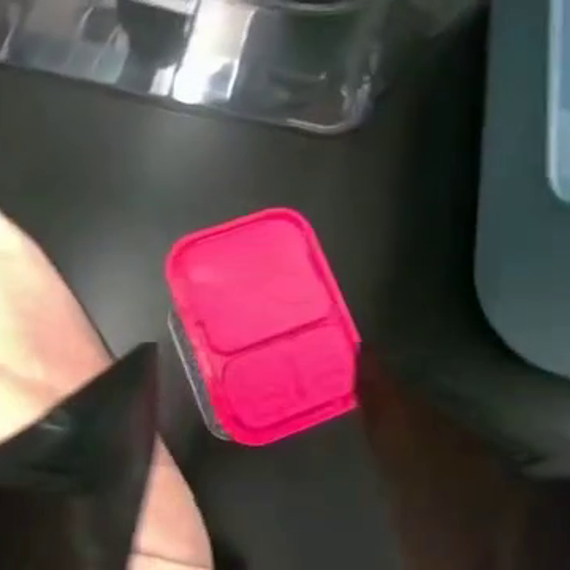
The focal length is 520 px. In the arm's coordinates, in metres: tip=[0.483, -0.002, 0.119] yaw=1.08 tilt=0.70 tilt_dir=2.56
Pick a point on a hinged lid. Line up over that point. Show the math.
Hinged lid: at (262, 323)
Going straight down, the gripper lands at: (249, 388)
Offset right in the image ≈ 0.004 m
Offset up in the image ≈ 0.018 m
Image right, in the arm's axes = (cos(yaw), sin(yaw)) = (cos(1.08), sin(1.08)) = (0.471, 0.882)
Image up, in the arm's axes = (-sin(yaw), cos(yaw)) = (-0.882, 0.471)
Move = offset right × image right + offset up × image up = 0.004 × (0.471, 0.882) + 0.018 × (-0.882, 0.471) = (-0.014, 0.012) m
New position = tip + move = (0.483, -0.002) + (-0.014, 0.012) = (0.469, 0.010) m
Distance to move = √((-0.014)² + 0.012²) = 0.018 m
Lined up before moving (within 0.02 m)? 0.018 < 0.02, so yes
